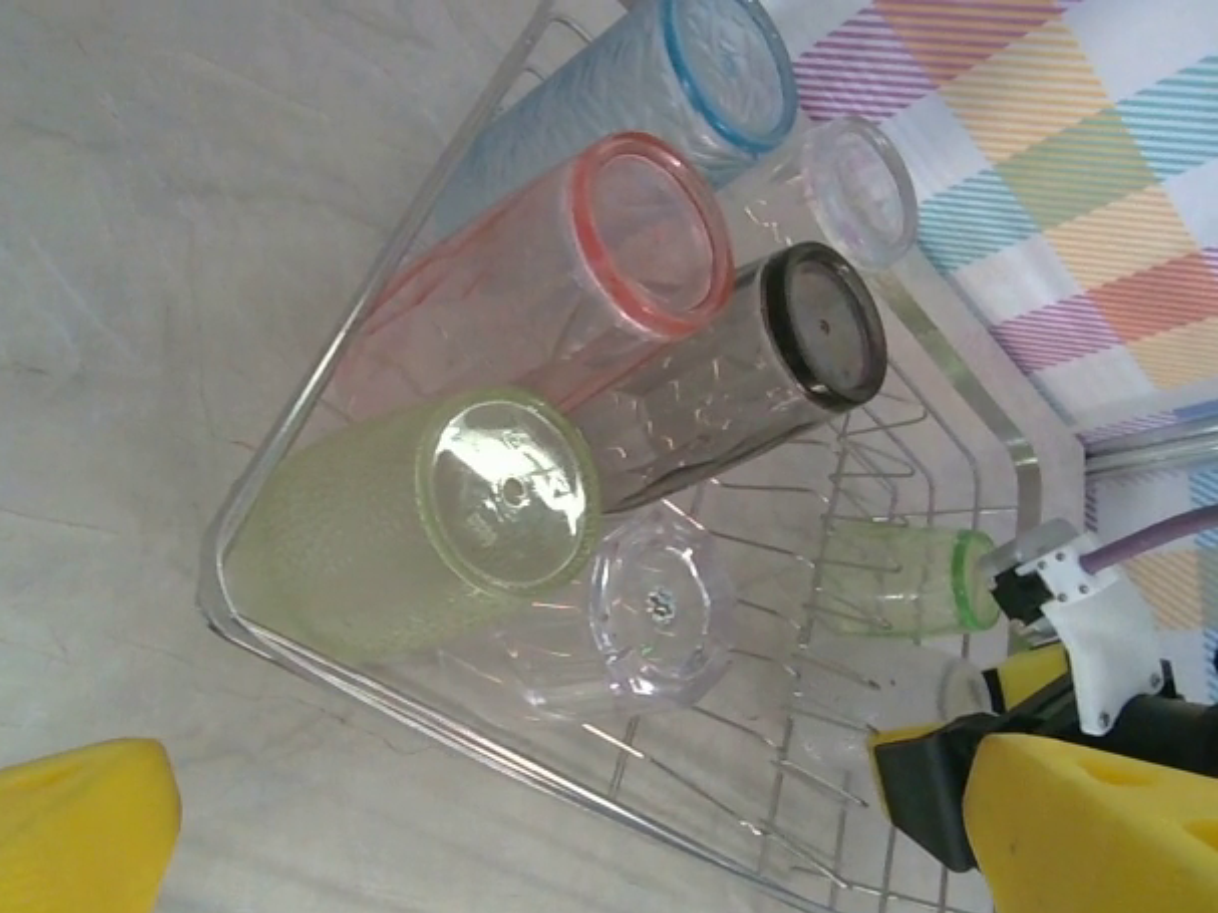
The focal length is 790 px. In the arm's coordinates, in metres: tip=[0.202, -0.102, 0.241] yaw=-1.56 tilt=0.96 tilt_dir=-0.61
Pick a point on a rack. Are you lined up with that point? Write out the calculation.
Rack: pixel (717, 781)
Going straight down, the gripper lands at: (134, 739)
Gap right in the picture ≈ 0.286 m
Gap up in the picture ≈ -0.030 m
Picture right, in the arm's axes = (cos(yaw), sin(yaw)) = (cos(-1.56), sin(-1.56)) = (0.011, -1.000)
Picture up, in the arm's axes = (-sin(yaw), cos(yaw)) = (1.000, 0.011)
Move = gap right × picture right + gap up × picture up = 0.286 × (0.011, -1.000) + (-0.030) × (1.000, 0.011) = (-0.027, -0.286) m
Goal = tip + move = (0.202, -0.102) + (-0.027, -0.286) = (0.175, -0.388) m
Distance to move = √((-0.027)² + (-0.286)²) = 0.287 m
Lined up (within 0.02 m)? 0.287 ≥ 0.02, so no
